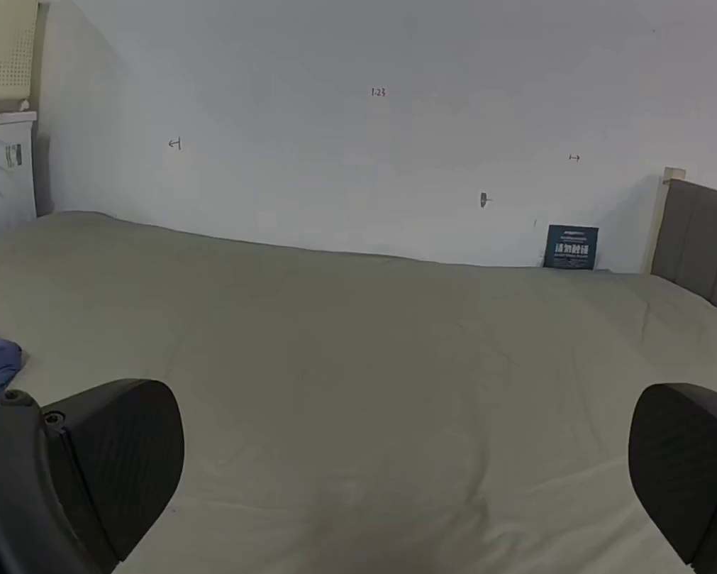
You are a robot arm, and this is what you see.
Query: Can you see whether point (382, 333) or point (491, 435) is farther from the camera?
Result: point (382, 333)
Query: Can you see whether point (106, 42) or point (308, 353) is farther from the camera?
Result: point (106, 42)
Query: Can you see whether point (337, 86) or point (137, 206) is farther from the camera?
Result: point (137, 206)
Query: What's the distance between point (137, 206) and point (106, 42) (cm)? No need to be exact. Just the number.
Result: 58
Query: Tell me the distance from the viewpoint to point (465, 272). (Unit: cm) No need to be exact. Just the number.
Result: 107
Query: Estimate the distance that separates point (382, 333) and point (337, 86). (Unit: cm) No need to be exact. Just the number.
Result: 71
